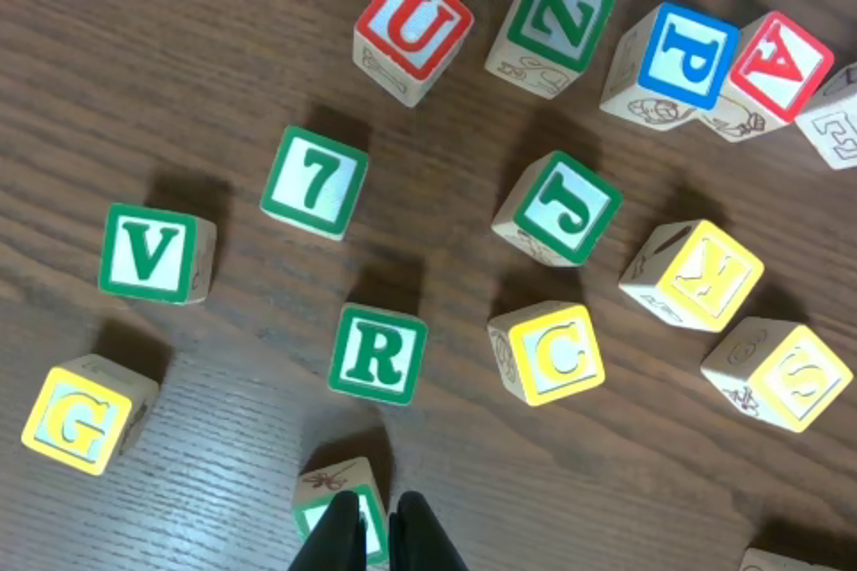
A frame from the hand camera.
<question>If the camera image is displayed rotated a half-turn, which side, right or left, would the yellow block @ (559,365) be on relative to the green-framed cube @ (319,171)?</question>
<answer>Left.</answer>
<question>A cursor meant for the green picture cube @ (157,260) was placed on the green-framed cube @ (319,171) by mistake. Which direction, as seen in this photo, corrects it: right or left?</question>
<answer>Left.</answer>
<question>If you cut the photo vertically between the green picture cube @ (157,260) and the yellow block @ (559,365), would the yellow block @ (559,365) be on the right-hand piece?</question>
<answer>Yes.</answer>
